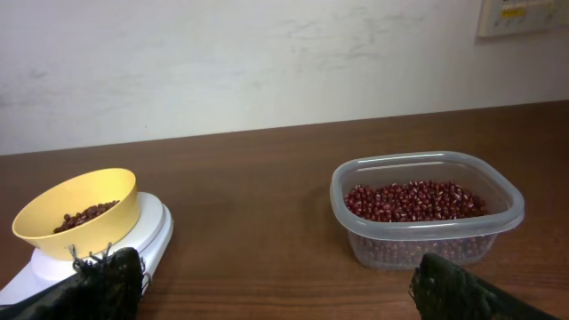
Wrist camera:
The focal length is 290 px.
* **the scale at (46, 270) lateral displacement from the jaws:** 24.5 cm left
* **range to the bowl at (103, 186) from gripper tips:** 35.4 cm
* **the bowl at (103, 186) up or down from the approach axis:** down
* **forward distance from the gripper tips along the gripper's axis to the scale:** 14.8 cm
